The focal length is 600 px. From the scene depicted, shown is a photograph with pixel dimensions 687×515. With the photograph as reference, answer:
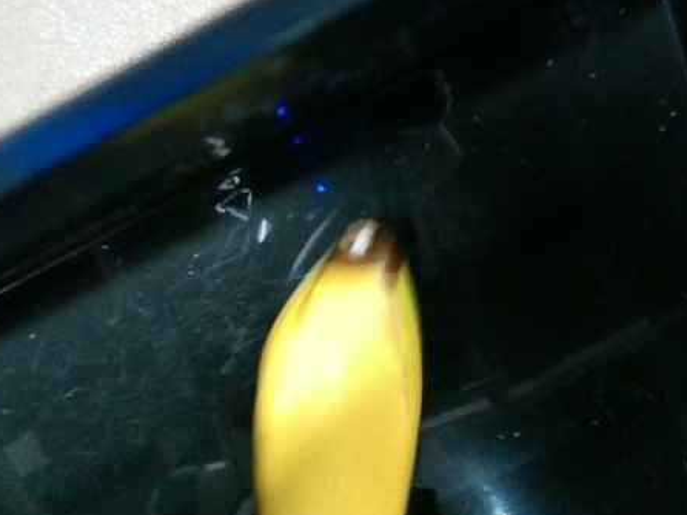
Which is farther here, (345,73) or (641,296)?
(641,296)

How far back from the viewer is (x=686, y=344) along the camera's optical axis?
16.4cm

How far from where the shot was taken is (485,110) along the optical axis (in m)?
0.147

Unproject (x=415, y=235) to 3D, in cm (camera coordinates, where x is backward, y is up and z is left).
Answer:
(-15.4, 0.6, -1.9)

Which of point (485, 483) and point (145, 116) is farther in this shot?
point (485, 483)

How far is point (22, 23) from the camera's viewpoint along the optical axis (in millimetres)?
140

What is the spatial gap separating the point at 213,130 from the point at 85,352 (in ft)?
0.277

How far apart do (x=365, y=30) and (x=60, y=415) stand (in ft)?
0.437

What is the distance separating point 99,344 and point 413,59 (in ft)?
0.353

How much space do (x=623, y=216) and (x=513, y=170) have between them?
33mm

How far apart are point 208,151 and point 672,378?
0.142 m

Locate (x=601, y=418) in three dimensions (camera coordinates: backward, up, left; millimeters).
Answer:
(-170, -48, -76)

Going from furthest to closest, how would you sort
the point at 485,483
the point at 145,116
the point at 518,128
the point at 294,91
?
the point at 485,483 → the point at 518,128 → the point at 294,91 → the point at 145,116

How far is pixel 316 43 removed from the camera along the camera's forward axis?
0.086 m

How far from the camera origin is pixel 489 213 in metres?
0.153

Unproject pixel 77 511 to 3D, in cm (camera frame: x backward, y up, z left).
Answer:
(-17.3, -7.4, 7.8)

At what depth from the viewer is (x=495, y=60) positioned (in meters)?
0.145

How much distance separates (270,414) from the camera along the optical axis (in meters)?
0.125

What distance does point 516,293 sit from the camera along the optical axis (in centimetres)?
15.9

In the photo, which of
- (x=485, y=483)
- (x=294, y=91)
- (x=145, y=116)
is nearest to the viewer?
(x=145, y=116)

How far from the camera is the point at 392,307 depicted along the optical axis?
12.2 centimetres

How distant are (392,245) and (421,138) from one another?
3.3 cm

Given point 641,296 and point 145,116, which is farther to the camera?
point 641,296
